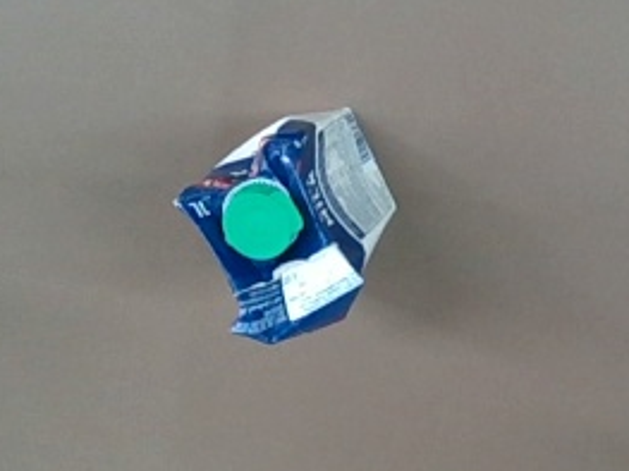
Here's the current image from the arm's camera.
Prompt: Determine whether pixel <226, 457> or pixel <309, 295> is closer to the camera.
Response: pixel <309, 295>

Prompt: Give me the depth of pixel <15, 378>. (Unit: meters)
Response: 0.640 m

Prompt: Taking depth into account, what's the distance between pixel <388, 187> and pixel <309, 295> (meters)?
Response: 0.196 m

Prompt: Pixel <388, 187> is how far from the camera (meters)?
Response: 0.580 m

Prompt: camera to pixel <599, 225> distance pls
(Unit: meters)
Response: 0.567 m

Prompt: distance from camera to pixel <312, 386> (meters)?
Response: 0.614 m

